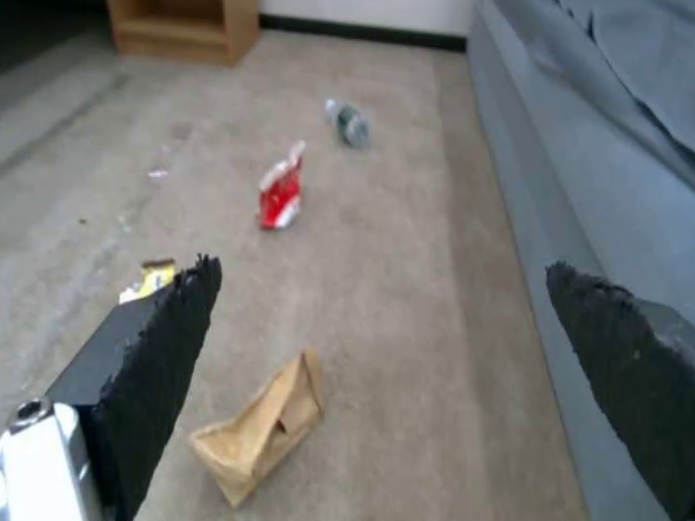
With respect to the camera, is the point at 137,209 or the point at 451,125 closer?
the point at 137,209

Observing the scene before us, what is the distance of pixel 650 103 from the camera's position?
0.41m

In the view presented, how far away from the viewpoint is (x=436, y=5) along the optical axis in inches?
62.02

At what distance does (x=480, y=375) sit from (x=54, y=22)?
1834 mm

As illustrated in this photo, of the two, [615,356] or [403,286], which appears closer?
[615,356]

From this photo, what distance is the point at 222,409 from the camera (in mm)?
527

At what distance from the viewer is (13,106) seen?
108.0 centimetres

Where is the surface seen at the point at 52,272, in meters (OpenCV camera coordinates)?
(-0.498, 0.015, 0.681)

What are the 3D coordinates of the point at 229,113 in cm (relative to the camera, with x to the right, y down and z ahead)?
(-32.7, -30.7, 113.2)

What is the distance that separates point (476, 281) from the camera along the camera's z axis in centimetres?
72.0

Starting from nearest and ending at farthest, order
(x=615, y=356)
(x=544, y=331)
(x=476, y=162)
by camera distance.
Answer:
(x=615, y=356)
(x=544, y=331)
(x=476, y=162)

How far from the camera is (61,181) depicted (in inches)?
33.91

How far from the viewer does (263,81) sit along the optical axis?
4.281 feet

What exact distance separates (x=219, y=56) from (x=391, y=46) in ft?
2.22

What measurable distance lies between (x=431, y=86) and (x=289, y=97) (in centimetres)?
47.6

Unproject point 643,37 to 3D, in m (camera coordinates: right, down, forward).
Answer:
(0.363, -0.205, 0.489)

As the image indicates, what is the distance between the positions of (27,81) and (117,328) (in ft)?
4.87

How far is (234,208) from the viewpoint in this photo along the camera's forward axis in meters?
0.83

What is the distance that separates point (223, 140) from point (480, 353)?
29.28 inches

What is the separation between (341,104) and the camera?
1.22m

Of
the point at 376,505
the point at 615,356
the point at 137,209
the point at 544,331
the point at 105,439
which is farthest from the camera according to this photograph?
the point at 137,209

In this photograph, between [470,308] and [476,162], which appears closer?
[470,308]

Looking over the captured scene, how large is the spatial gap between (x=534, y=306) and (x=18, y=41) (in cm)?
174.0
